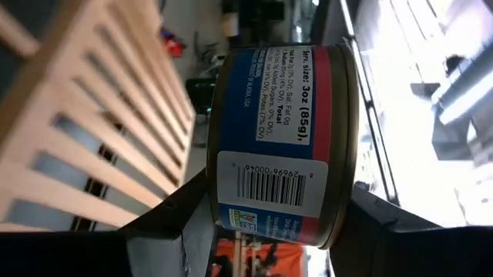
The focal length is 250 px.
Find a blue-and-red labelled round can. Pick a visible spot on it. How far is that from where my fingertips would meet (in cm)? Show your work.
Where the fingertips would meet: pixel (268, 179), depth ~ 10.9 cm
Blue-and-red labelled round can: pixel (283, 128), depth ~ 7.7 cm
Ahead = object depth - fingertip depth = 7.7 - 10.9 = -3.2 cm
Right of the fingertips ~ 0.1 cm
Down from the fingertips ~ -2.1 cm
Straight-line distance = sqrt(ahead**2 + right**2 + down**2) = sqrt((-3.2)**2 + 0.1**2 + (-2.1)**2) = 3.8 cm
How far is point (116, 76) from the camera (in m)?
0.208
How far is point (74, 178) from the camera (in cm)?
16.8
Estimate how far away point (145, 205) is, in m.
0.259
